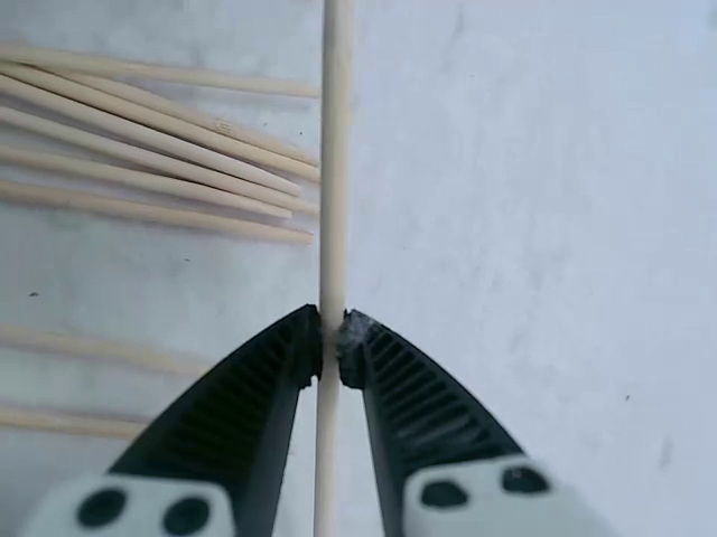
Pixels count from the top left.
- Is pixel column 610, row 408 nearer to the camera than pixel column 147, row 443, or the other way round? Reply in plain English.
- Between pixel column 147, row 443 and pixel column 610, row 408, the lens is nearest to pixel column 147, row 443.
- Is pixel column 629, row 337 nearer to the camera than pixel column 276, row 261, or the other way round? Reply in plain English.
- Between pixel column 276, row 261 and pixel column 629, row 337, the lens is nearest to pixel column 276, row 261.
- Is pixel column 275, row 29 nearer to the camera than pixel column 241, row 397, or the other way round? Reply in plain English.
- Between pixel column 241, row 397 and pixel column 275, row 29, the lens is nearest to pixel column 241, row 397.
